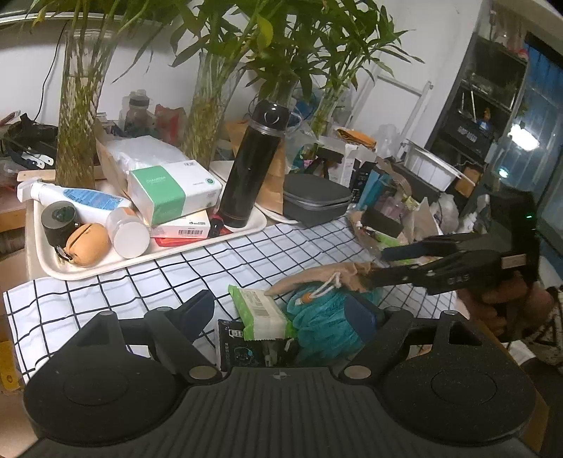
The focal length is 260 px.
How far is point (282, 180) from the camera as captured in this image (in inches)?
21.01

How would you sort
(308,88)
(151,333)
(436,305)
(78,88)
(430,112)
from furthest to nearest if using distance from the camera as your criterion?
1. (430,112)
2. (308,88)
3. (436,305)
4. (78,88)
5. (151,333)

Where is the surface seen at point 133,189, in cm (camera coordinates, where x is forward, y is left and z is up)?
(35.5, 22.6, 7.1)

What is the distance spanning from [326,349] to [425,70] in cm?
151.0

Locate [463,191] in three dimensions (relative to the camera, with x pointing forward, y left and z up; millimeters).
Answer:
(1169, -1015, 240)

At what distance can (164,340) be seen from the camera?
0.230 ft

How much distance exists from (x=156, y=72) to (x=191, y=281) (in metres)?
0.826

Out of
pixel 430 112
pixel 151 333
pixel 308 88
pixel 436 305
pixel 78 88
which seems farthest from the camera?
pixel 430 112

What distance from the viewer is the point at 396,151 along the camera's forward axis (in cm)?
104.0

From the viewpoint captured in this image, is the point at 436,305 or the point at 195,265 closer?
the point at 195,265

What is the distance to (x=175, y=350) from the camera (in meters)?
0.066

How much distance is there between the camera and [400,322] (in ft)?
0.277

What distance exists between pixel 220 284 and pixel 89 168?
1.005ft

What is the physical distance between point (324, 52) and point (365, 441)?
0.885 m

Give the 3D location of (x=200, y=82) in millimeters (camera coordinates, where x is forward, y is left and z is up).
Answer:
(422, 151, 291)

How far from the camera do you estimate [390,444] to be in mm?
35

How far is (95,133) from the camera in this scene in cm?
35.7

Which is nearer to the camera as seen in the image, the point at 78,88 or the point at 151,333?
the point at 151,333

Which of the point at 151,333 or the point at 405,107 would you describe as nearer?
the point at 151,333

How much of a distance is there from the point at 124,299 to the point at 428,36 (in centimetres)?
174.2

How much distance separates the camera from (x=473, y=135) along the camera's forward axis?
1028 mm

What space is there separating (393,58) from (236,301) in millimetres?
1528

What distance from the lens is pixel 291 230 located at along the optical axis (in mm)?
572
